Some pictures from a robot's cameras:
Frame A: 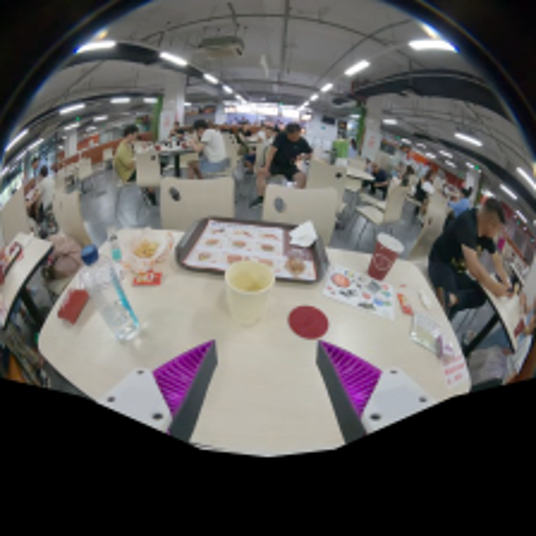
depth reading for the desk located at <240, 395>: 30 cm
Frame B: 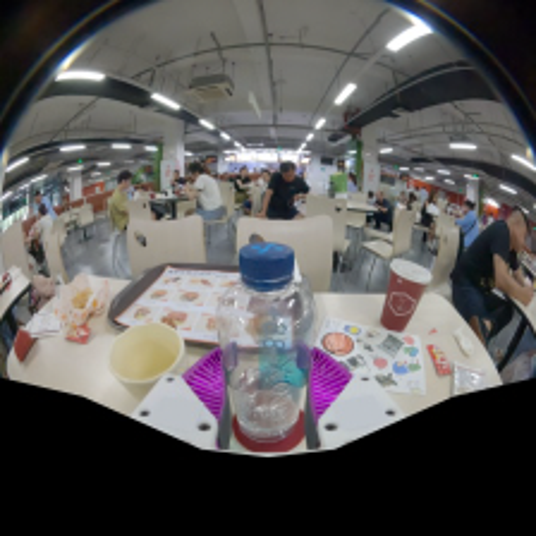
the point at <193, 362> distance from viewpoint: 28 cm
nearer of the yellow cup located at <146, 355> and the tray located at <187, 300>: The yellow cup
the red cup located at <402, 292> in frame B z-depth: 31 cm
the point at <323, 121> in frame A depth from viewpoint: 580 cm
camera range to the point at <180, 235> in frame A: 65 cm
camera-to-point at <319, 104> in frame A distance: 542 cm
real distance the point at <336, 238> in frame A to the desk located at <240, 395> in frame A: 238 cm
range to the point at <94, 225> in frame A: 215 cm
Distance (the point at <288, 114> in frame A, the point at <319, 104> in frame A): 119 cm
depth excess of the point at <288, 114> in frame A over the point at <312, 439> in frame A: 551 cm
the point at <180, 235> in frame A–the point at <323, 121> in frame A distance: 751 cm
